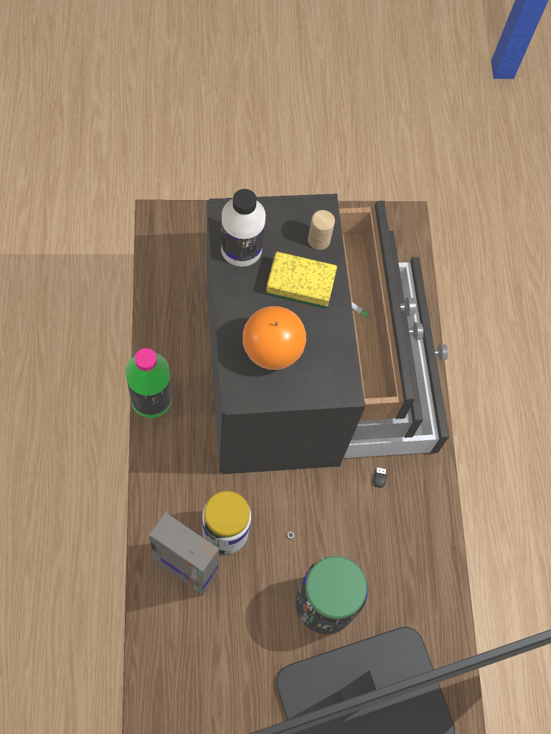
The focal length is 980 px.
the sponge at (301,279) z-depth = 1.3 meters.
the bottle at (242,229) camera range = 1.2 meters.
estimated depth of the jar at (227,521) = 1.3 meters.
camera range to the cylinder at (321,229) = 1.3 meters.
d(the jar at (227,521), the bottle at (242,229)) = 0.4 meters.
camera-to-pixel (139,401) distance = 1.5 meters.
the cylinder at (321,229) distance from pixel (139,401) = 0.4 meters.
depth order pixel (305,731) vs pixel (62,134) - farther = Pixel (62,134).
